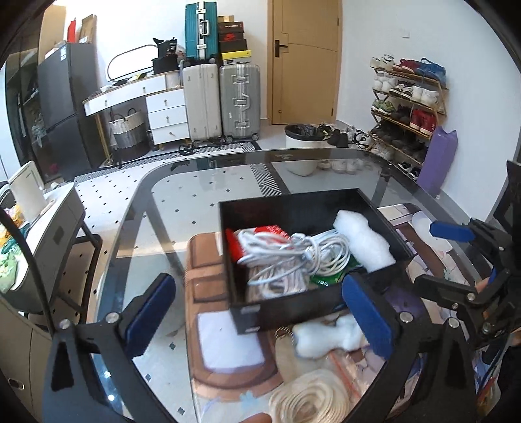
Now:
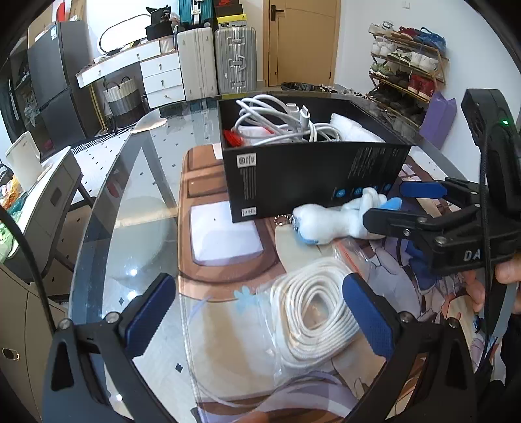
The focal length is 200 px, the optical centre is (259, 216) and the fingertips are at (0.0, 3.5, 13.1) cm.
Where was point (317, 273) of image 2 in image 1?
[309, 386]
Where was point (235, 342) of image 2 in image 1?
out of view
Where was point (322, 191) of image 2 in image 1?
[321, 306]
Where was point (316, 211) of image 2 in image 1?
[313, 331]
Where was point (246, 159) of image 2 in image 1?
[250, 309]
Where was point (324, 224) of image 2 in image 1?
[319, 343]
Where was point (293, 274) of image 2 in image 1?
[289, 388]
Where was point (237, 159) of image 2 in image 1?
[242, 309]
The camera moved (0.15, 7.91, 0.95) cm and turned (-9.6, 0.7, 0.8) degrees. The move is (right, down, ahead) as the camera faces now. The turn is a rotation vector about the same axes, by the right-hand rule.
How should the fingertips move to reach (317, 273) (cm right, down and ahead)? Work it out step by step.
Same point in image 1: (309, 386)
Lens distortion: too large to triangulate
Depth by eye ≈ 12.7 cm
Right of the camera ≈ 3.9 cm
Down from the camera ≈ 3.8 cm
Offset = (right, down, depth) - fingertips = (3.9, 3.8, 12.7) - (0.0, 3.5, 13.1) = (3.9, 0.3, -0.4) cm
Is that point where the fingertips would close? maybe
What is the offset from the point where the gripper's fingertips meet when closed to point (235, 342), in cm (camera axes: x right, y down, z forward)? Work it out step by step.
Same point in image 1: out of view, so can't triangulate
Depth by eye ≈ 11.2 cm
Right of the camera ≈ -1.6 cm
Down from the camera ≈ 8.3 cm
Offset = (right, down, depth) - fingertips = (-1.6, 8.3, 11.2) - (0.0, 3.5, 13.1) = (-1.6, 4.8, -1.9) cm
Is that point where the fingertips would close? no
